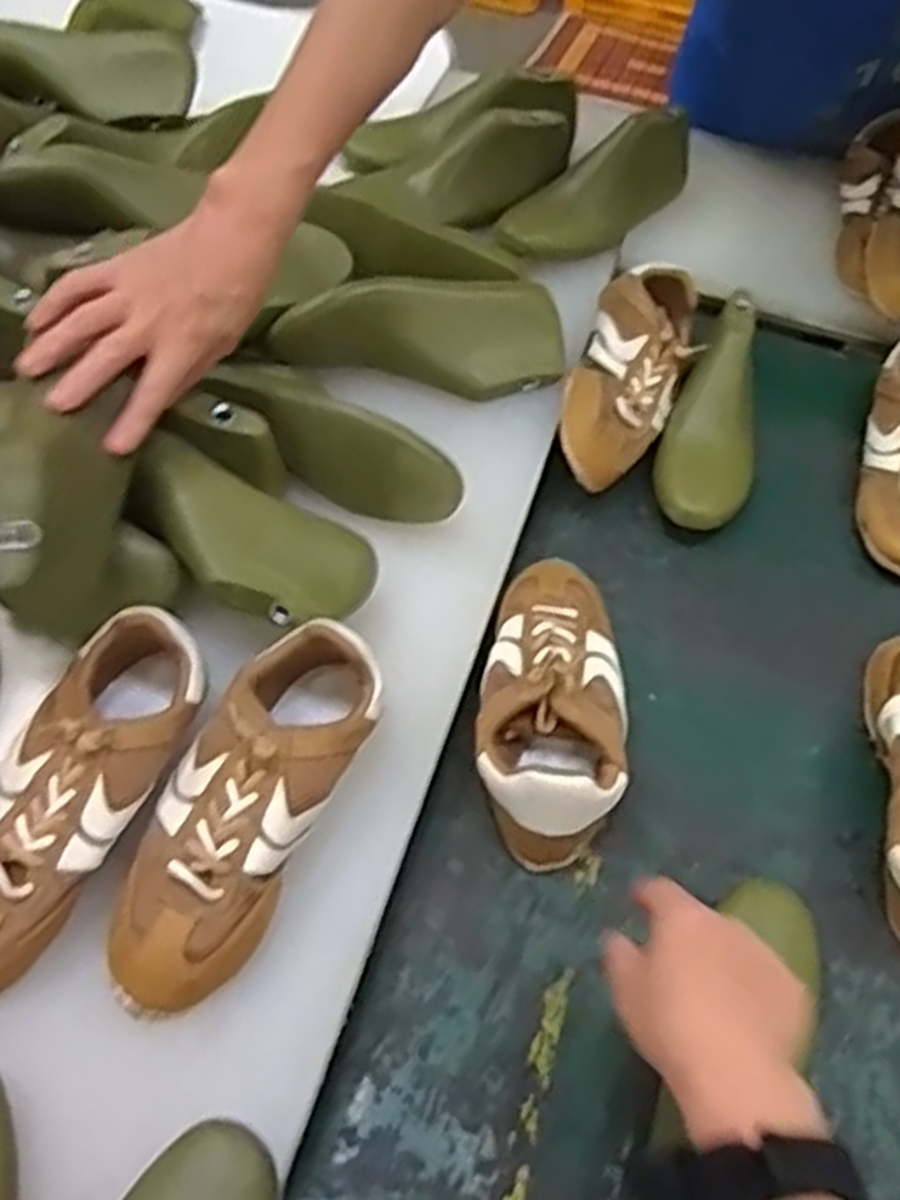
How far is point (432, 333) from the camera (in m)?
0.753
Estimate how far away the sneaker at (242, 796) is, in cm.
57.6
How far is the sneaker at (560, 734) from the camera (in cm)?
67.5
